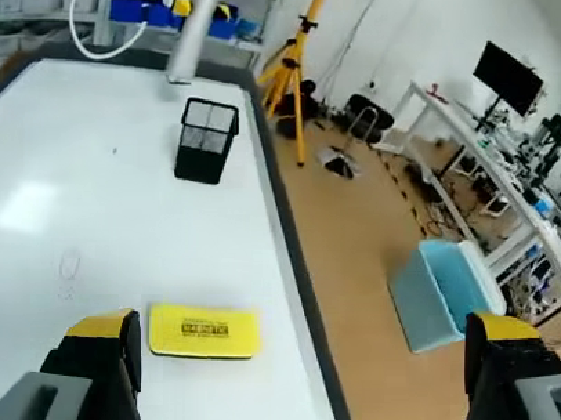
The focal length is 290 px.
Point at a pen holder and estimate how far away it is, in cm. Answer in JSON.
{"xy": [206, 140], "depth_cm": 36.8}
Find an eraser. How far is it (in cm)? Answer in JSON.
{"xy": [203, 329], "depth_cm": 24.4}
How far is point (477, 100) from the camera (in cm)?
327.5
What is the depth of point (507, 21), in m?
2.477
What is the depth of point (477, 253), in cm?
152.0
